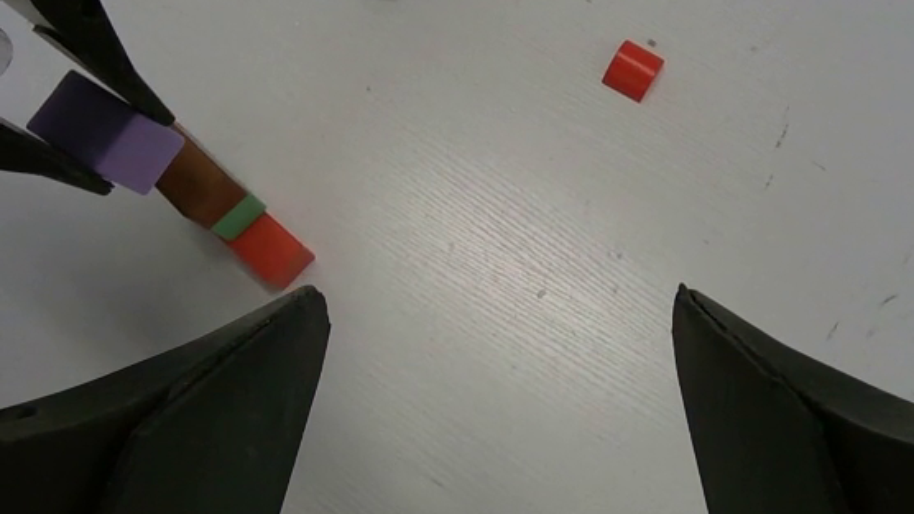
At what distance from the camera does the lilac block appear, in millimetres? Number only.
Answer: 253
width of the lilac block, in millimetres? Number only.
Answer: 28
